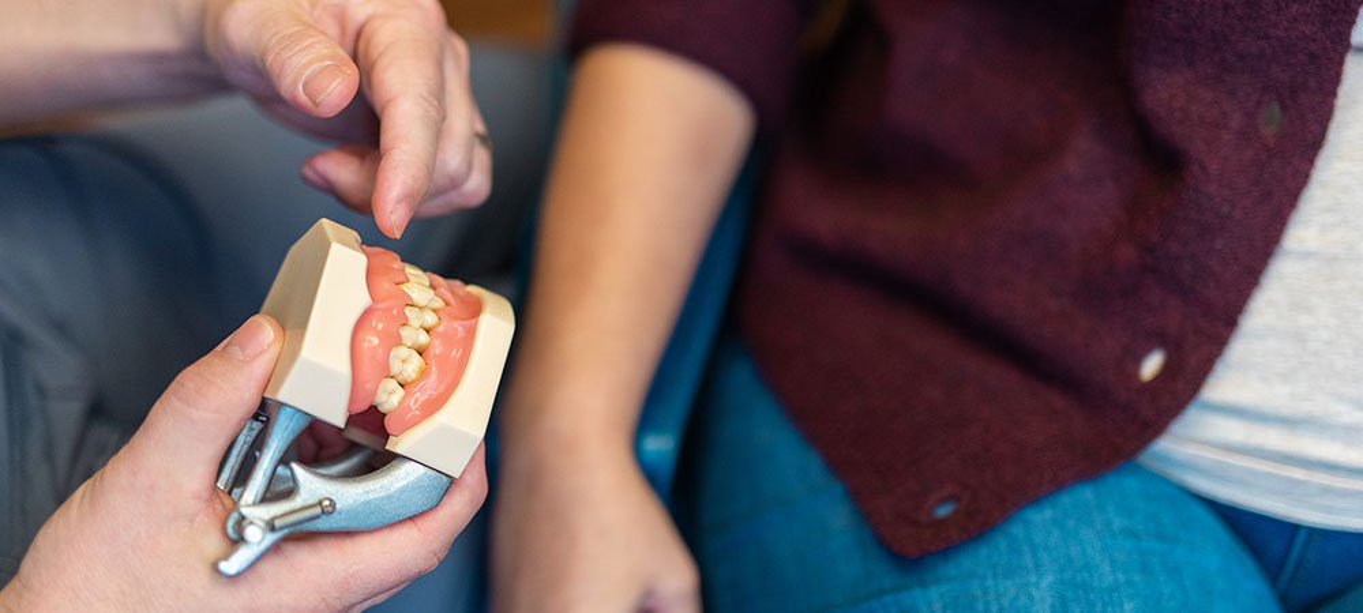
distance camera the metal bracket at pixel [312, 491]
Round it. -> The image puts the metal bracket at pixel [312, 491] at a depth of 36 cm.
